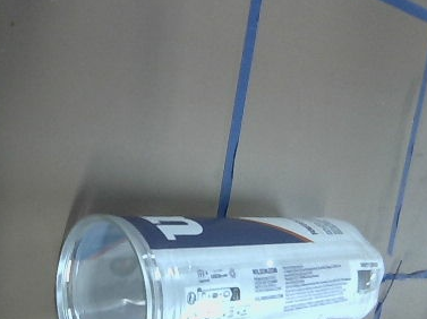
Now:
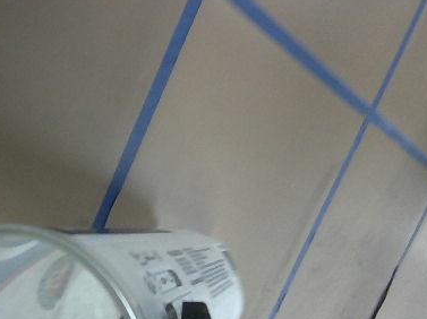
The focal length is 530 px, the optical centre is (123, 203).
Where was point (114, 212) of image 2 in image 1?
[240, 164]
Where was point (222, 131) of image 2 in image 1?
[311, 71]
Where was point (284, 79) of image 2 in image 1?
[353, 10]
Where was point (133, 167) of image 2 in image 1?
[246, 122]
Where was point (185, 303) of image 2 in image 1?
moved
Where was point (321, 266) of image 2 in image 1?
[426, 176]
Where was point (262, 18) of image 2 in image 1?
out of view
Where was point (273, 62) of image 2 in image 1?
out of view
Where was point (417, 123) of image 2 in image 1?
out of view
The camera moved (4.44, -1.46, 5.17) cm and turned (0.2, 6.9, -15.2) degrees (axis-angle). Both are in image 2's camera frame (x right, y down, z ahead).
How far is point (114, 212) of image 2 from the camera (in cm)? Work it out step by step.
Same point in image 1: (240, 164)
Lens distortion: small
Corrected for the turn = (240, 164) rotated by (-0.2, -6.9, 15.2) degrees = (181, 190)
Disparity in x = 181 - 114 = 67 px
Pixels from centre = 181 - 123 = 58 px
Depth = (focal length · move right - pixels from centre · move ahead) / disparity = (530 · 4.44 - 58 · 5.17) / 67 = (2353.2 - 299.86) / 67 = 2053.34 / 67 = 30.6 cm
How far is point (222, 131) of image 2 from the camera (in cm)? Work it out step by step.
Same point in image 1: (311, 71)
Lens distortion: small
Corrected for the turn = (311, 71) rotated by (-0.2, -6.9, 15.2) degrees = (269, 121)
Disparity in x = 269 - 222 = 47 px
Pixels from centre = 269 - 123 = 146 px
Depth = (focal length · move right - pixels from centre · move ahead) / disparity = (530 · 4.44 - 146 · 5.17) / 47 = (2353.2 - 754.82) / 47 = 1598.38 / 47 = 34.0 cm
